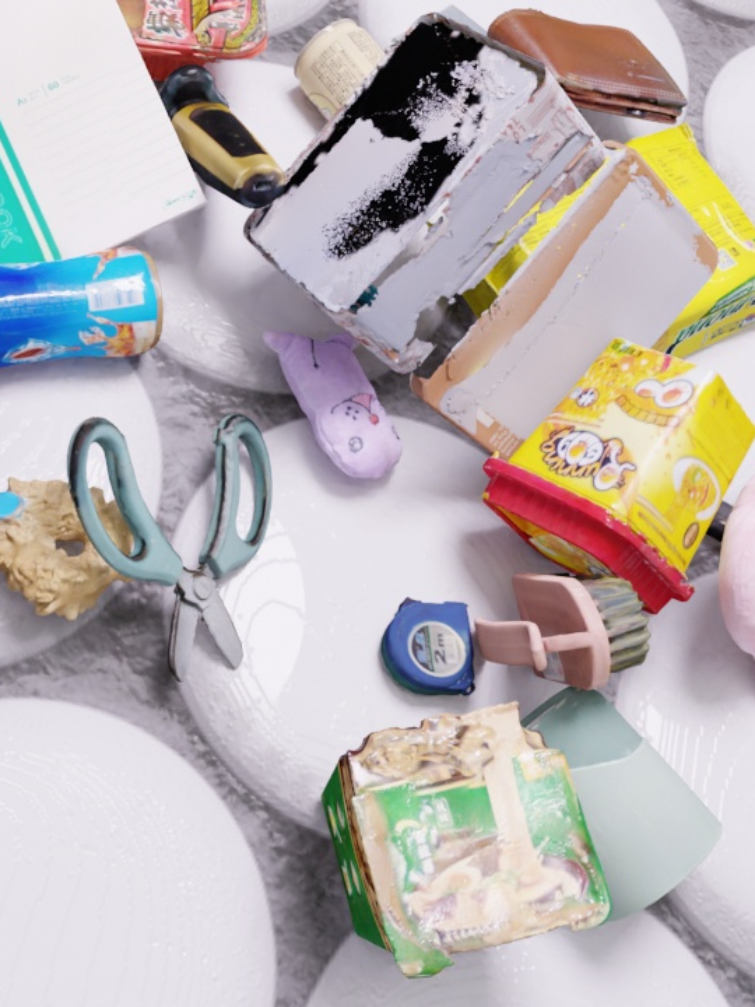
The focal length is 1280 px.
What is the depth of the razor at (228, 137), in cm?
80.7
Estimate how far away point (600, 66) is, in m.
0.900
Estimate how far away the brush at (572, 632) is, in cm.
70.4
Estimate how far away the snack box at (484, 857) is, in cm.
66.5
